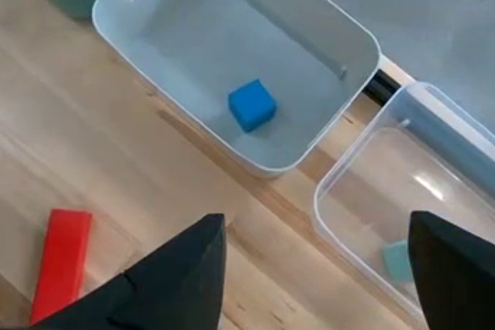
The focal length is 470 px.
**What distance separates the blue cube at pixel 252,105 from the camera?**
39.6 centimetres

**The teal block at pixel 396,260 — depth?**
40.7 centimetres

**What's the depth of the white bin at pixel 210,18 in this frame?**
44.8 centimetres

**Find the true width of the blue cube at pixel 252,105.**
3.6 centimetres

